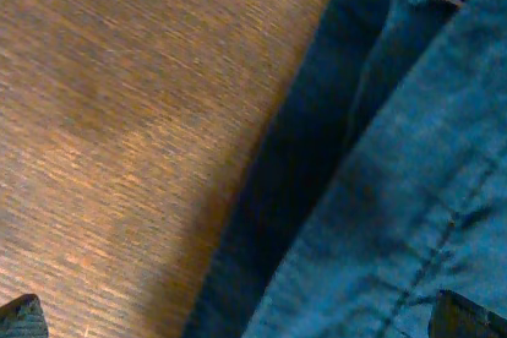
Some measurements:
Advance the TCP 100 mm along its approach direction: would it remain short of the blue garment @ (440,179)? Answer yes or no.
No
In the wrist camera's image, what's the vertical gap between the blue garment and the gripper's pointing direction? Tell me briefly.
Move 5 mm up.
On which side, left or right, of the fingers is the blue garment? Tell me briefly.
right
